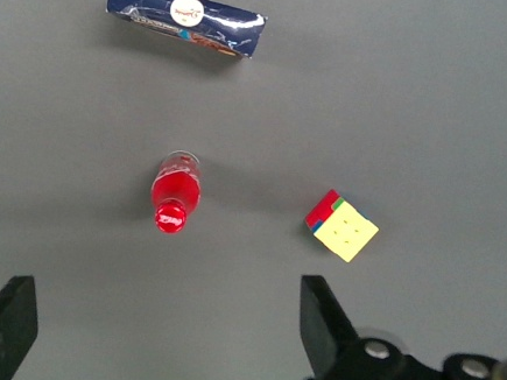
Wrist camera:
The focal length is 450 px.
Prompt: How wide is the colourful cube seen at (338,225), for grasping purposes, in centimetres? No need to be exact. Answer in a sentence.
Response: The true width of the colourful cube seen at (338,225) is 7 cm.

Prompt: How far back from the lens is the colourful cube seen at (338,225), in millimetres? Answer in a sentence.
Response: The estimated depth of the colourful cube seen at (338,225) from the camera is 533 mm.

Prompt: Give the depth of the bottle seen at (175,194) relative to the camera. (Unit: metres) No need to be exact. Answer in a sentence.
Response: Along the camera's viewing axis, the bottle seen at (175,194) is 0.44 m out.

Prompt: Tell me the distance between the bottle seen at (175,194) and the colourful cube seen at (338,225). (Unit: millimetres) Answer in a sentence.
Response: The Euclidean distance from the bottle seen at (175,194) to the colourful cube seen at (338,225) measures 220 mm.

